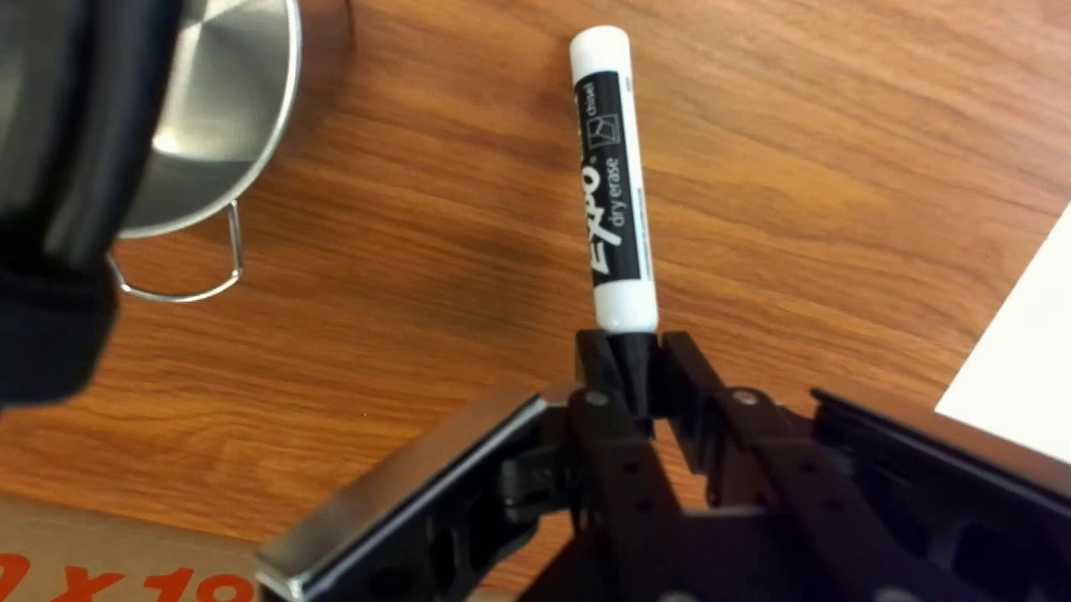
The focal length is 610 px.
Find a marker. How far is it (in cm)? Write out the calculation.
Pixel: (612, 172)
Edge pixels: (581, 184), (642, 177)
Apparent size = sqrt((642 - 581)^2 + (184 - 177)^2) = 61 px
Physical size: about 1.8 cm
Depth = focal length * physical size / apparent size = 610 * 1.8 / 61 = 18.0 cm
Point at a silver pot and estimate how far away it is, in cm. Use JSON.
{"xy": [232, 89], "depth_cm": 20.6}
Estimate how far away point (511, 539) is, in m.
0.100
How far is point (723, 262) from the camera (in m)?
0.252
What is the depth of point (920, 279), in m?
0.262
